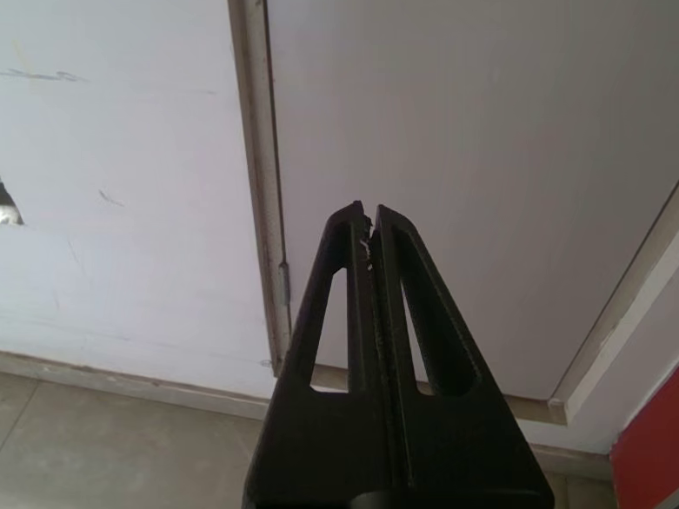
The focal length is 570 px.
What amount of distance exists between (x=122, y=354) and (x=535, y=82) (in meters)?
0.93

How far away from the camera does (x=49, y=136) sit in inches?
29.64

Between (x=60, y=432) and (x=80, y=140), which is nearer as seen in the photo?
(x=80, y=140)

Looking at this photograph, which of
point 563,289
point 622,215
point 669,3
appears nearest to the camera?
point 669,3

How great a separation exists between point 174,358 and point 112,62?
644 millimetres

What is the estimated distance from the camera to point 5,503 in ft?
3.57

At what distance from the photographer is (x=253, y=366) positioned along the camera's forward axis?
1107mm

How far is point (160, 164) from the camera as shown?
0.76 m

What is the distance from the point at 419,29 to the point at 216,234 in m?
0.42

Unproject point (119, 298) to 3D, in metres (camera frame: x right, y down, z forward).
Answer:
(-0.397, 0.079, 1.004)

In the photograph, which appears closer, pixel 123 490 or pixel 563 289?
pixel 563 289

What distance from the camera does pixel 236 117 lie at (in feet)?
2.27

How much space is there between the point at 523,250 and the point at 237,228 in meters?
0.41

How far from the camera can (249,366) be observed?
1104mm

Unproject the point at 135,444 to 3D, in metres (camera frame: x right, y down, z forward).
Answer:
(-0.432, 0.400, 1.178)

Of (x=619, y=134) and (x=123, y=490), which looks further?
(x=123, y=490)

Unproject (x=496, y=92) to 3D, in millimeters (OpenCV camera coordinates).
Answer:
(178, -185, 650)

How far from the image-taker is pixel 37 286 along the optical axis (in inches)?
40.00

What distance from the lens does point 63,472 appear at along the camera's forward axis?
113.3cm

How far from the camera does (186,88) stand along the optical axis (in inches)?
26.41

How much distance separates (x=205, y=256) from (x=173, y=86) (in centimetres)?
29.9

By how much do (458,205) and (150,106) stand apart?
1.383 feet

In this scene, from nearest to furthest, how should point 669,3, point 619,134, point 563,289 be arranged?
point 669,3 → point 619,134 → point 563,289
